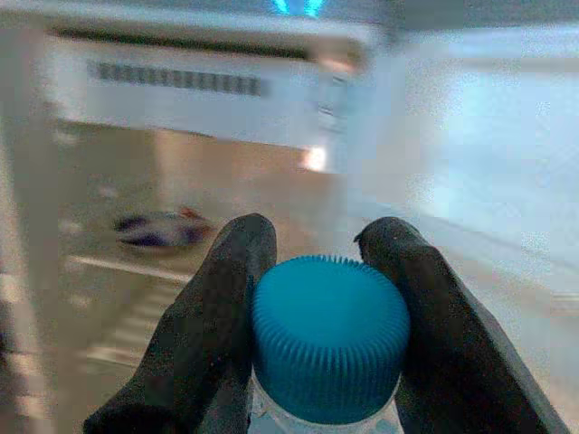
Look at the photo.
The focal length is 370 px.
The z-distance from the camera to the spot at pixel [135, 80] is 40 centimetres.
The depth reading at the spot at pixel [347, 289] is 7 centimetres.
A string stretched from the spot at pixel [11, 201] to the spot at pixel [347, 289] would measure 46 centimetres.
